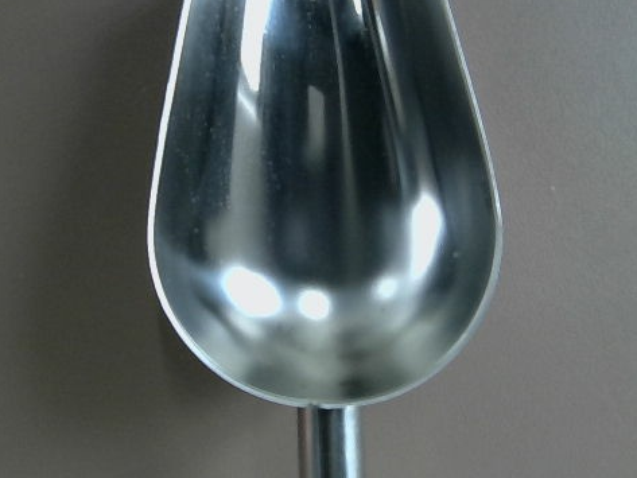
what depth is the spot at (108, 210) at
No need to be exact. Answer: 0.21m
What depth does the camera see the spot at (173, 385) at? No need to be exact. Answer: 0.22m
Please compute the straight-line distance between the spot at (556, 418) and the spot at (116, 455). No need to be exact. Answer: 0.16m
